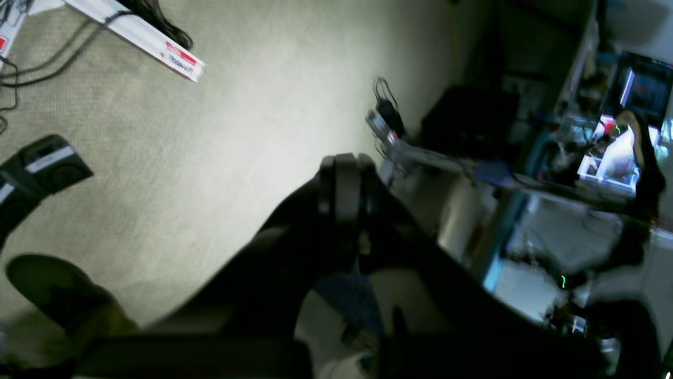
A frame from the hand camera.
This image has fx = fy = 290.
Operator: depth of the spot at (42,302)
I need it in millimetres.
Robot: Close to 798 millimetres.
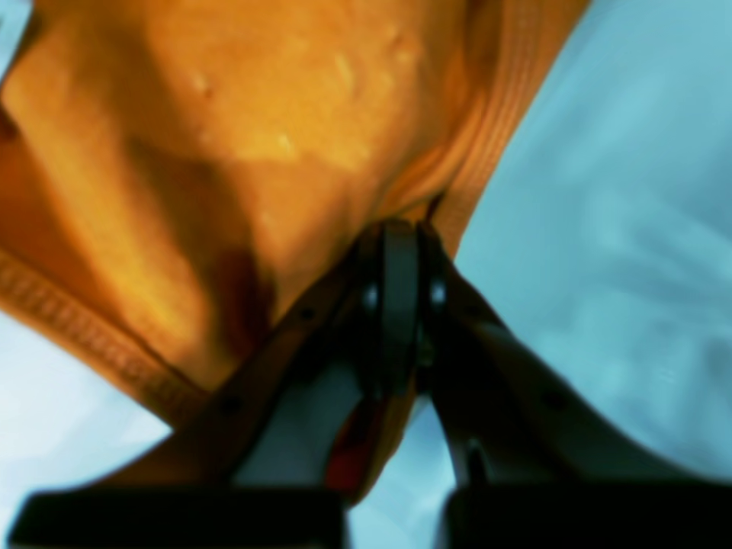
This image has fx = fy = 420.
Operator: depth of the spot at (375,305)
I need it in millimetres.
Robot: Close to 92 millimetres.
